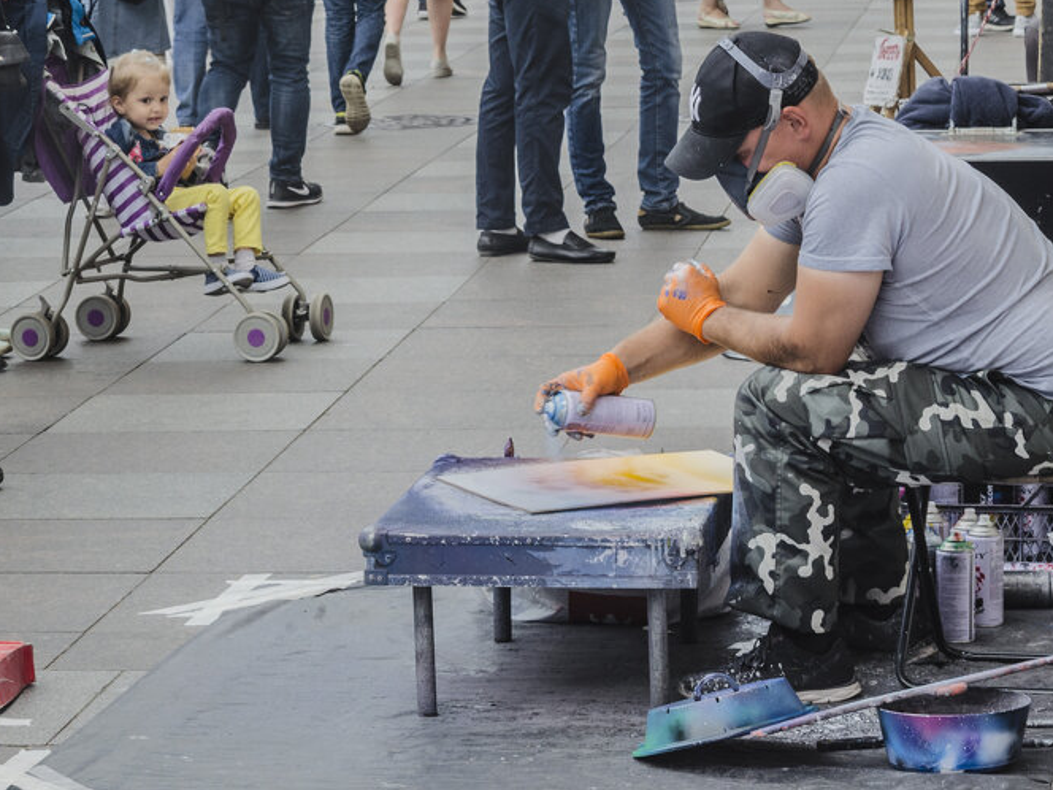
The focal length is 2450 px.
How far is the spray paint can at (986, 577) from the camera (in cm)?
547.7
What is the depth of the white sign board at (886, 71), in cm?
801.6
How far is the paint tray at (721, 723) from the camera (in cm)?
467.2
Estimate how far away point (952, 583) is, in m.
5.352
